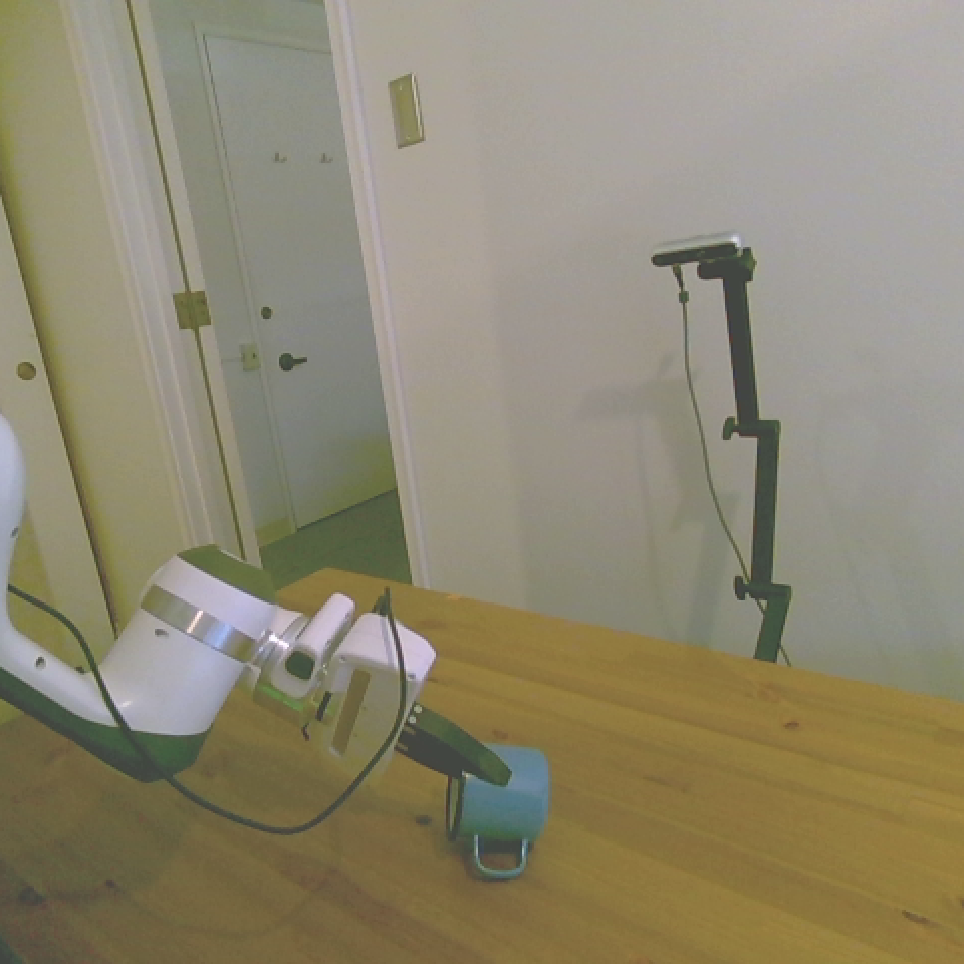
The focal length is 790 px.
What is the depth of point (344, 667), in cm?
64.2
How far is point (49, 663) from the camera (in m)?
0.523
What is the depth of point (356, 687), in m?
0.659
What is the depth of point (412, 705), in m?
0.672
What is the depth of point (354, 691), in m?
0.664
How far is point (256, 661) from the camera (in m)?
0.663
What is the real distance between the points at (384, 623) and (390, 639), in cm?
1.7
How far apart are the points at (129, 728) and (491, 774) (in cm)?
29.0
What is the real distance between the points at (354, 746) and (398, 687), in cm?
11.4
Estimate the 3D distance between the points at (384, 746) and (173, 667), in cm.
20.7
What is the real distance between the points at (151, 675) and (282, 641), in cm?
12.4
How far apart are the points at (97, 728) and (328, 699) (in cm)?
18.7
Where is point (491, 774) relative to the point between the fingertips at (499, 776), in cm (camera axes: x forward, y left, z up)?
-1.4, 0.8, 0.7
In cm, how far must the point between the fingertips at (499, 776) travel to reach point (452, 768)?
4.0
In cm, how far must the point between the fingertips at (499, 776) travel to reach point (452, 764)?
4.1
